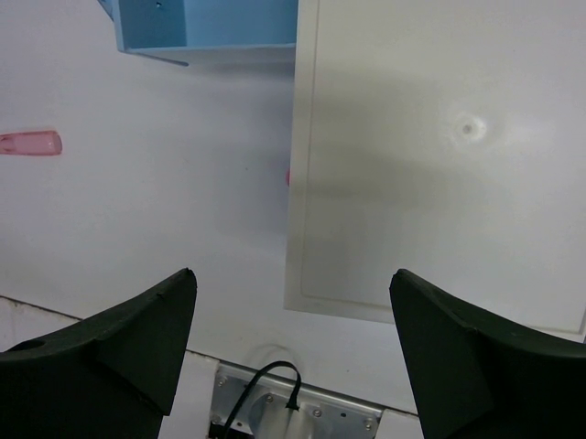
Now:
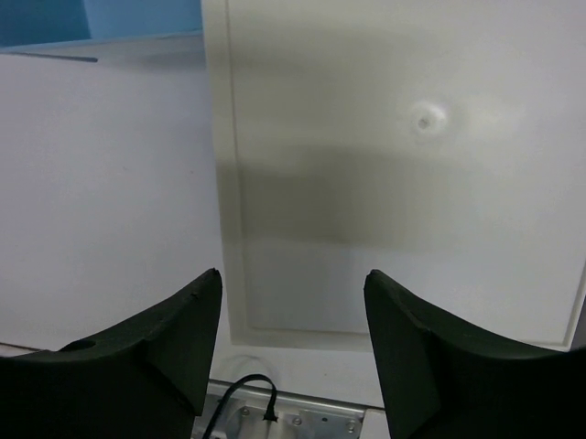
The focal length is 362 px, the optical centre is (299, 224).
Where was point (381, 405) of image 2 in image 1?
[400, 406]
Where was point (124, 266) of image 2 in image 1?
[175, 249]
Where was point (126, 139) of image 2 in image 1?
[193, 135]
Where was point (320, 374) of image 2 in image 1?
[342, 369]
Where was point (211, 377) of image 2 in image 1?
[240, 363]
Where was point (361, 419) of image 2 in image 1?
[378, 418]
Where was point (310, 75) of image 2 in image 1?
[379, 85]
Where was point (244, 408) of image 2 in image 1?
[268, 395]
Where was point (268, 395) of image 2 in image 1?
[291, 385]
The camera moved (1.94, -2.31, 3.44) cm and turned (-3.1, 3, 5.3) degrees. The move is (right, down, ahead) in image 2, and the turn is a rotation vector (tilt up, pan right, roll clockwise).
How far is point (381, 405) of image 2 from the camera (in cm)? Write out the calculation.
Match in image 1: (400, 406)
Lens distortion: small
With the camera's turn undone = (400, 406) rotated by (3.1, -3, -5.3) degrees = (392, 371)
Parallax in y = 371 − 405 = -34 px
Pixels from centre = 371 − 224 = 147 px
Depth = (focal length × move down − pixels from centre × move ahead) ÷ parallax = (362 × (-2.31) − 147 × 3.44) ÷ (-34) = (-836.22 − 505.68) ÷ (-34) = -1341.9 ÷ (-34) = 39.5 cm
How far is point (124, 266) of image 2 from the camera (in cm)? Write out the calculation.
Match in image 1: (175, 249)
Lens distortion: small
With the camera's turn undone = (175, 249) rotated by (3.1, -3, -5.3) degrees = (156, 242)
Parallax in x = 156 − 124 = 32 px
Pixels from centre = 156 − 299 = -143 px
Depth = (focal length × move right − pixels from centre × move ahead) ÷ parallax = (362 × 1.94 − (-143) × 3.44) ÷ 32 = (702.28 − (-491.92)) ÷ 32 = 1194.2 ÷ 32 = 37.3 cm
